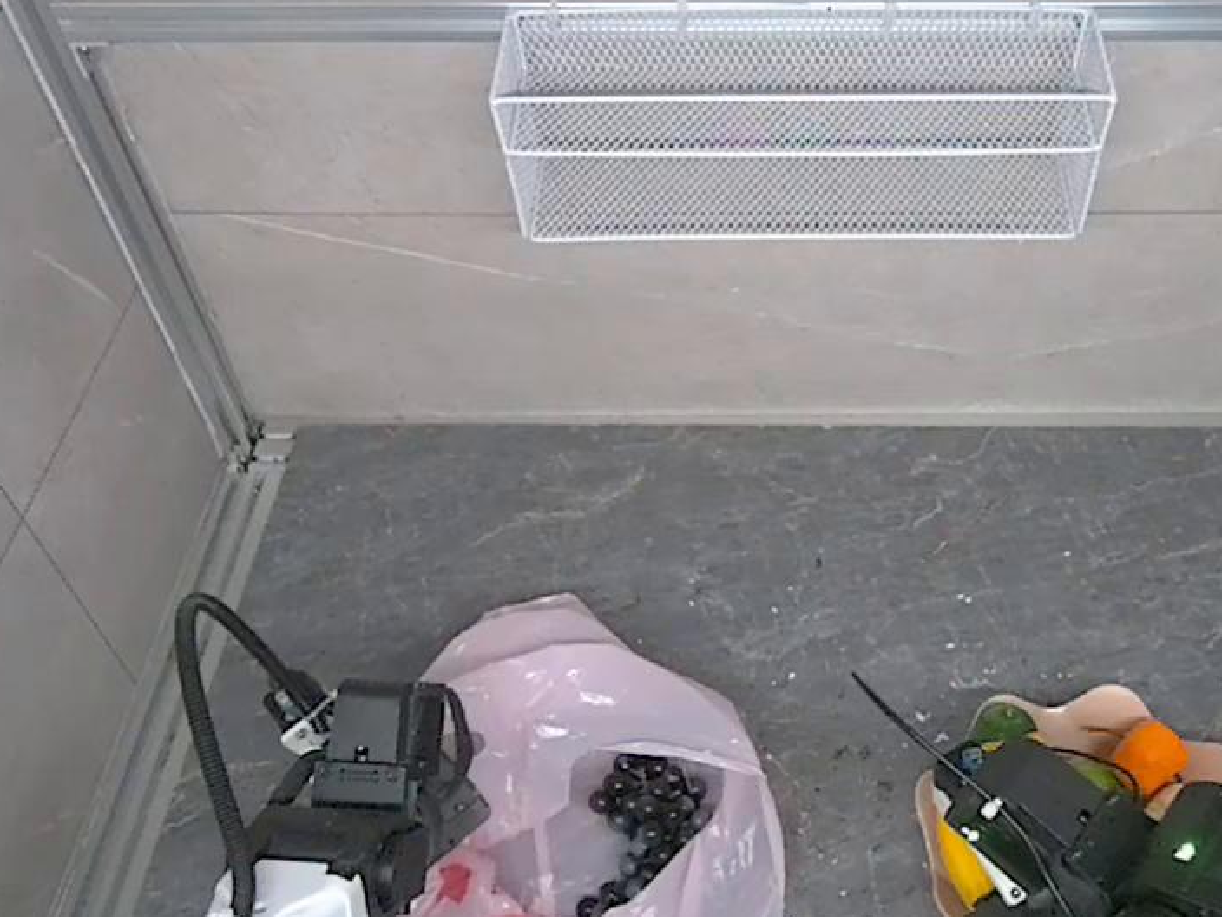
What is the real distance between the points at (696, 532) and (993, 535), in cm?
26.9
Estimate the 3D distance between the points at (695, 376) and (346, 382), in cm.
34.3
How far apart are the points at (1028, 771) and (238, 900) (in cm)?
36.9
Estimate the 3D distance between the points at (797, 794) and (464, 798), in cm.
28.2
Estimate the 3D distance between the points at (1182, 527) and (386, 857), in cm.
78.3
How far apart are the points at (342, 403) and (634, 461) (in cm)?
30.5
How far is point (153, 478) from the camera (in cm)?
114.0
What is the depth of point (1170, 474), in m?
1.191
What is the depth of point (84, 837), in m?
1.011
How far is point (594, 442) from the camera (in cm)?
122.3
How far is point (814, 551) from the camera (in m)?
1.132
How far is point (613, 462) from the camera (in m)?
1.205
